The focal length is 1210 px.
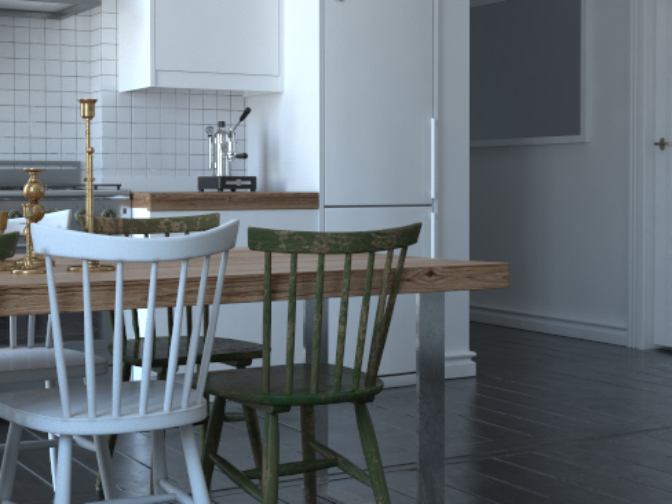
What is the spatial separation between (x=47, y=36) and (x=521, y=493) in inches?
122

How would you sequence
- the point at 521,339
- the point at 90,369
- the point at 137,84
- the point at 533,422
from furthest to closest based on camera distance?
1. the point at 521,339
2. the point at 137,84
3. the point at 533,422
4. the point at 90,369

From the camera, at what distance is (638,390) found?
5403 millimetres

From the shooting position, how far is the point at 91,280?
2528mm

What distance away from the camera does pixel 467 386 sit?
5.51m

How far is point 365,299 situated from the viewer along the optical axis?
2782 millimetres

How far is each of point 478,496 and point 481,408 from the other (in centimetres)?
139

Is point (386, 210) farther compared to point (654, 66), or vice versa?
point (654, 66)

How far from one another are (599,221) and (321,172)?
7.76ft

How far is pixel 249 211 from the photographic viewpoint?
507 cm

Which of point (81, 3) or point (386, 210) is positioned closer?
point (81, 3)

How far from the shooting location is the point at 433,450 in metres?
3.15

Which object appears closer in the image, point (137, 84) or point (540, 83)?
point (137, 84)

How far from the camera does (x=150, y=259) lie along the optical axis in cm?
243

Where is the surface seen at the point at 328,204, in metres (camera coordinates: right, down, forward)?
(-0.03, -0.21, 5.26)

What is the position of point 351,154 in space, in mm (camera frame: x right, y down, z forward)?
(69, -425, 5287)

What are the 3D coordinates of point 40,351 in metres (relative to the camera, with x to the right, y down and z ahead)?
(-0.84, 0.28, 3.44)

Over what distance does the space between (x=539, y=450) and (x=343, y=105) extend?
1.82 meters

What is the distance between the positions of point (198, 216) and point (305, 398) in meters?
1.22

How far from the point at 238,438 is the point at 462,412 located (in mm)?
987

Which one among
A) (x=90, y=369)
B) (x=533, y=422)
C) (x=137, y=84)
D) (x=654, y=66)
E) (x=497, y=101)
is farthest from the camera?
(x=497, y=101)

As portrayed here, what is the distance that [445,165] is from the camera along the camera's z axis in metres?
5.65

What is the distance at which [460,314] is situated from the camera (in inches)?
226
